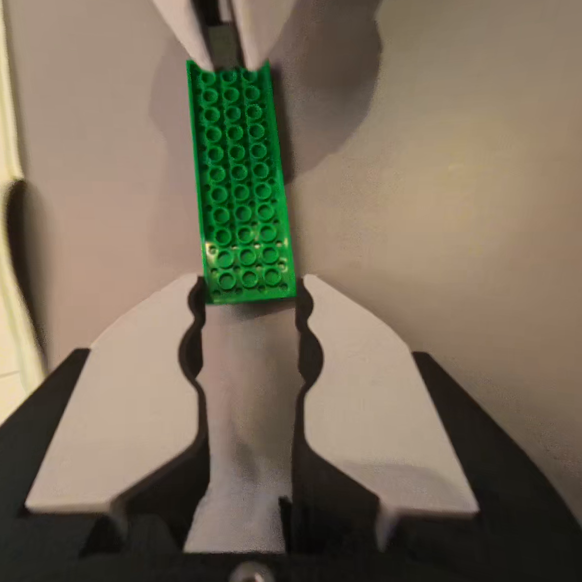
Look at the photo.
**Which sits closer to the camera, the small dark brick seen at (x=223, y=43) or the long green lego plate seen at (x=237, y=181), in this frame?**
the small dark brick

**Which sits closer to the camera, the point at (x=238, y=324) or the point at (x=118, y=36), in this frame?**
the point at (x=238, y=324)

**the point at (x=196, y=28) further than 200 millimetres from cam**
no

